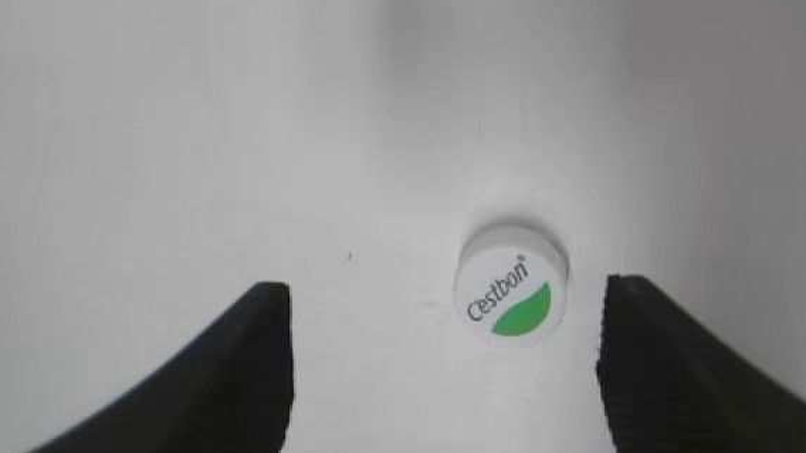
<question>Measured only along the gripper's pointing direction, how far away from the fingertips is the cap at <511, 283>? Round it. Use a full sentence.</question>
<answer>The remaining forward travel before the fingers are even with the cap at <511, 283> is 6cm.</answer>
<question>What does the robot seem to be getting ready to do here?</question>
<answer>Picking up a small round object</answer>
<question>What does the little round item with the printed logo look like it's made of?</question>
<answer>It looks like it is made of plastic.</answer>
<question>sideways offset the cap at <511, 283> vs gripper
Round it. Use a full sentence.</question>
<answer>The left/right gap between the gripper fingers and the cap at <511, 283> measures 2cm to the right.</answer>
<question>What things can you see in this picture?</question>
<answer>A bottle cap, two dark gripper fingers, a pale surface</answer>
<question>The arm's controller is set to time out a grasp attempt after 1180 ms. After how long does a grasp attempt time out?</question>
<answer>A grasp attempt times out after 1180 ms.</answer>
